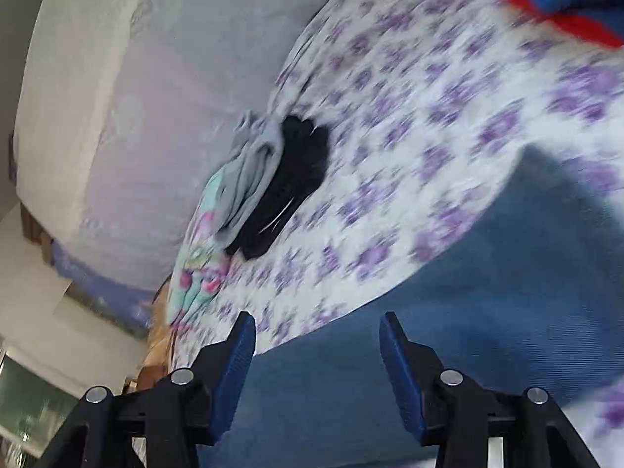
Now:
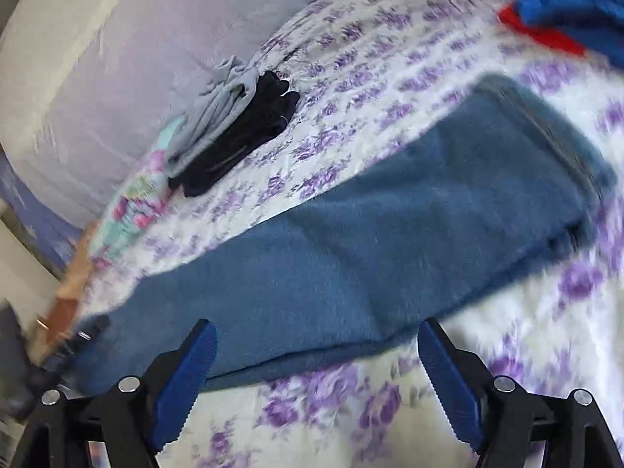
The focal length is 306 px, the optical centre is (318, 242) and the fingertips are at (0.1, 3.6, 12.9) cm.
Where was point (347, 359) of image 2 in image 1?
[417, 464]
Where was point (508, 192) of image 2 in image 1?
[565, 319]
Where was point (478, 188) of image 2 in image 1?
[534, 307]
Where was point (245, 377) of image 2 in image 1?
out of view
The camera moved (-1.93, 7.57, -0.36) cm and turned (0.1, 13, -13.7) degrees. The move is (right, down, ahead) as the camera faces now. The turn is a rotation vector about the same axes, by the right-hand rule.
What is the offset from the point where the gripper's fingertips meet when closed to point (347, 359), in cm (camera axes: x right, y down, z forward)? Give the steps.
Same point in image 1: (417, 464)
Lens distortion: too large to triangulate
Depth by eye ≈ 14.2 cm
Right of the camera ≈ 1.4 cm
Down from the camera ≈ 5.8 cm
From the fingertips = (right, down, depth) − fingertips = (1.4, 5.8, 14.2) − (0.1, 3.6, 12.9) = (1.3, 2.2, 1.3) cm
Between the fingers? no
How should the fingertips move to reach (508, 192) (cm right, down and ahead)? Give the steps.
Same point in image 1: (565, 319)
Lens distortion: too large to triangulate
Depth by eye ≈ 11.2 cm
Right of the camera ≈ 8.2 cm
Down from the camera ≈ -2.2 cm
From the fingertips = (right, down, depth) − fingertips = (8.2, -2.2, 11.2) − (0.1, 3.6, 12.9) = (8.1, -5.8, -1.7) cm
Between the fingers? no
